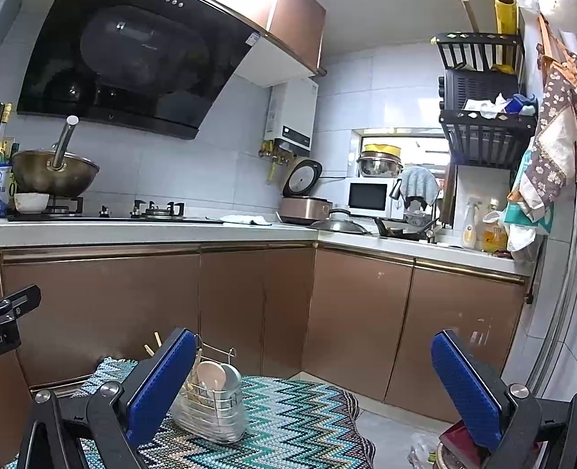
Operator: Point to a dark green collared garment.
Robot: I don't see any dark green collared garment in this image.
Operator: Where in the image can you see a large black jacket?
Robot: I can't tell, because I don't see any large black jacket.
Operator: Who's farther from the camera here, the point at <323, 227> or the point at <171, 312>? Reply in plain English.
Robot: It would be the point at <323, 227>.
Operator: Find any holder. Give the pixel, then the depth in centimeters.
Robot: <213, 407>, 36 centimeters
